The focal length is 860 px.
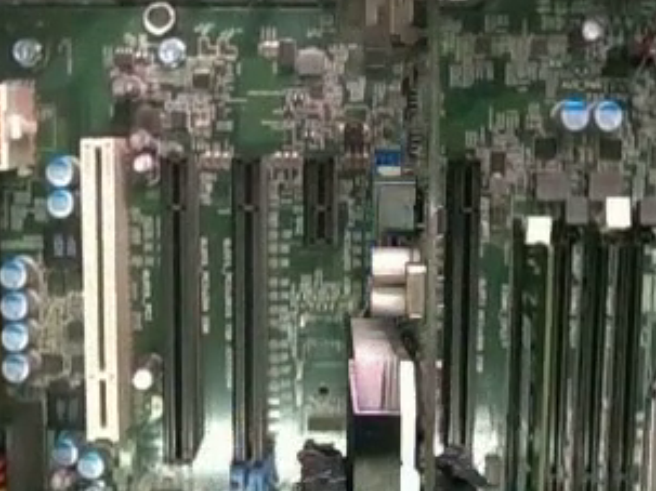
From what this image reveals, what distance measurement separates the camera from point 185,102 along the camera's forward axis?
24.5 cm

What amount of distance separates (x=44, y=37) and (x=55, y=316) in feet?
0.266

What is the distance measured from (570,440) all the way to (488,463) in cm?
2.5

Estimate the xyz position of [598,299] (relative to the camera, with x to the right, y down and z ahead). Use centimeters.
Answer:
(7.8, 1.5, 24.3)

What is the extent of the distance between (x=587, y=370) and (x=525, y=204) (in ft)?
0.171

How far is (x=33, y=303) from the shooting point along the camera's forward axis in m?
0.251

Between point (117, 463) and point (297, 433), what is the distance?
5.5cm

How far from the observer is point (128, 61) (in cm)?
24.4

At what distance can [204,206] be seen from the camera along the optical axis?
24.8cm

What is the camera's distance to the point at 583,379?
249 millimetres

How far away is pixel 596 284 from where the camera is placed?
0.796 feet

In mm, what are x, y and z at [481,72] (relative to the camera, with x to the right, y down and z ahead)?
(44, -49, 241)

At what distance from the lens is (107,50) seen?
0.244 meters

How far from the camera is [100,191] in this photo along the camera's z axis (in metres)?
0.238
